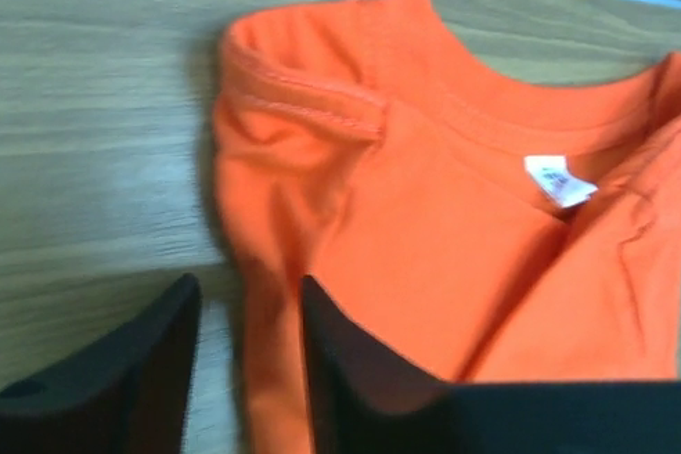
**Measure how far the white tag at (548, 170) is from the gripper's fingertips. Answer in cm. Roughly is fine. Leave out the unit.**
14

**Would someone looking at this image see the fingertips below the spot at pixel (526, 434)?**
no

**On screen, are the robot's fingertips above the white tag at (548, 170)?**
no

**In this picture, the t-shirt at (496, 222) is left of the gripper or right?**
right

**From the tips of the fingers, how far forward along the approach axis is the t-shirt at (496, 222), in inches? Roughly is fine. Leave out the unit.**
2

